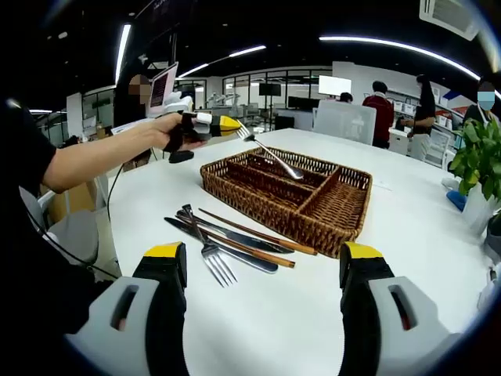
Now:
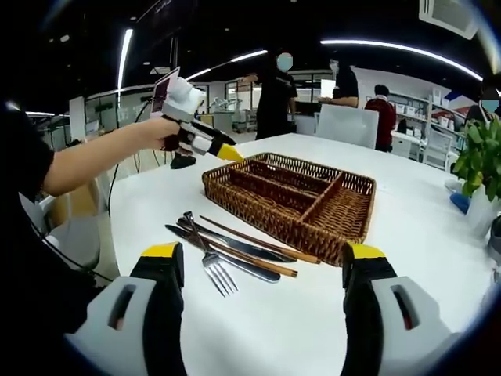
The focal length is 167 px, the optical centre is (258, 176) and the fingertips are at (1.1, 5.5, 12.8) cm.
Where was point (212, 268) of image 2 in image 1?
[211, 260]
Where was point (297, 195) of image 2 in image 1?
[295, 188]
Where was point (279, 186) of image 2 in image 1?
[277, 179]
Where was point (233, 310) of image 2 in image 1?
[233, 302]
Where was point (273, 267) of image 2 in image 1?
[271, 258]
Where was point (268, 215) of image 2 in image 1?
[266, 207]
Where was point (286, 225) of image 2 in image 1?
[284, 217]
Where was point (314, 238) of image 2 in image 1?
[311, 230]
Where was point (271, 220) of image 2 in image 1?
[268, 212]
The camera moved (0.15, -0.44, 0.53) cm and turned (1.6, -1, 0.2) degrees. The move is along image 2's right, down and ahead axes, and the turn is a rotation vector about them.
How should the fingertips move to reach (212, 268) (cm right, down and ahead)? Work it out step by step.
Same point in image 1: (211, 260)
Lens distortion: too large to triangulate
Depth ≈ 19.8 cm
Right of the camera ≈ -6.4 cm
Down from the camera ≈ 12.8 cm
From the fingertips = (right, down, depth) − fingertips = (-6.4, 12.8, 19.8) − (1.1, 5.5, 12.8) = (-7.5, 7.3, 7.0) cm
Between the fingers? no
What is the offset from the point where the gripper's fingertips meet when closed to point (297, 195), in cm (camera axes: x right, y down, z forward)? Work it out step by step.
Same point in image 1: (295, 188)
Lens distortion: small
Without the rotation = (295, 188) rotated by (-1.6, 1, -0.2) degrees = (298, 193)
Parallax in y = 193 − 195 = -2 px, too small to triangulate
Depth ≈ 31.4 cm
Right of the camera ≈ 7.6 cm
Down from the camera ≈ 3.7 cm
From the fingertips = (right, down, depth) − fingertips = (7.6, 3.7, 31.4) − (1.1, 5.5, 12.8) = (6.5, -1.8, 18.6) cm
Between the fingers? no
